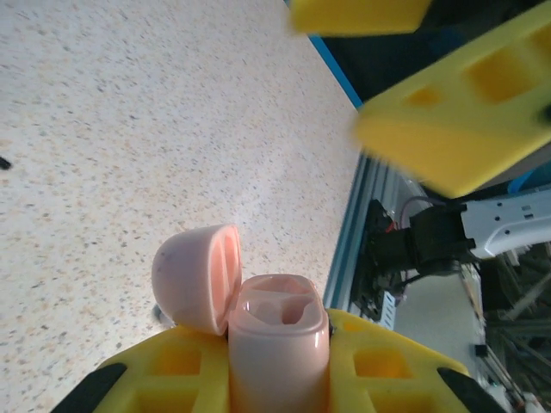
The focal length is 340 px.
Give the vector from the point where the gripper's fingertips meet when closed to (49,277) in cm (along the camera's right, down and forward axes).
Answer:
(-14.6, 1.1, 11.9)

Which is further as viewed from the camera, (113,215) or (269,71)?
(269,71)

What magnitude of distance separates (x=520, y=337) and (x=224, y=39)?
3.576 metres

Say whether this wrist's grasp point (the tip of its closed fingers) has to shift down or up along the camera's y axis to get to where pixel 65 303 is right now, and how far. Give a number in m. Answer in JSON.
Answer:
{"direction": "down", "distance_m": 0.029}

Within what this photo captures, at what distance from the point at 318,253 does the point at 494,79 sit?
14.47 inches

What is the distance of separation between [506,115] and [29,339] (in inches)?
9.91

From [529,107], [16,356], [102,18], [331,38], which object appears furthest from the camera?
[331,38]

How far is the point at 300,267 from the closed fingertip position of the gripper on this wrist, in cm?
30.4

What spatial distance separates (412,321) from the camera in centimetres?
57.5

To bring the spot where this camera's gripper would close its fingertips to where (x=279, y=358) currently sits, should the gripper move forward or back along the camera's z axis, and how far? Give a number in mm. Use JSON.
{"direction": "back", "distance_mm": 30}

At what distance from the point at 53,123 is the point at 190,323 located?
0.232 meters

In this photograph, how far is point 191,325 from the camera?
0.244 ft

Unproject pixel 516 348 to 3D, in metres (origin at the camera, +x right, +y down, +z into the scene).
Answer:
(2.102, 1.241, 2.895)

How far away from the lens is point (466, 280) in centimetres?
84.4

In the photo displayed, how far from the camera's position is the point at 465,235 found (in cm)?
41.0

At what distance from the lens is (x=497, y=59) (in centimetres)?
6.8

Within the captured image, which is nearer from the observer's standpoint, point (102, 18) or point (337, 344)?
point (337, 344)

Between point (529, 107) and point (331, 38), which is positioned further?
point (331, 38)

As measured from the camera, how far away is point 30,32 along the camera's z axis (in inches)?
9.57

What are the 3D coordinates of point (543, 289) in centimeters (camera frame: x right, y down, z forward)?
(233.9, 72.9, 289.1)

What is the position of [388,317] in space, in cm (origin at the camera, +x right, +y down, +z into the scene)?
(17.4, 17.0, 51.2)

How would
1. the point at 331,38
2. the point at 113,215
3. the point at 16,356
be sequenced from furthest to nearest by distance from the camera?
the point at 331,38 > the point at 113,215 > the point at 16,356

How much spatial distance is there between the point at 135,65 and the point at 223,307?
0.964 ft

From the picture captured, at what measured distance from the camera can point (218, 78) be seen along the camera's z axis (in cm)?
37.8

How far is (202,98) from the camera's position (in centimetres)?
35.1

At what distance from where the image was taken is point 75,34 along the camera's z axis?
26.7 cm

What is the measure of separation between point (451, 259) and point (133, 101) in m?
0.403
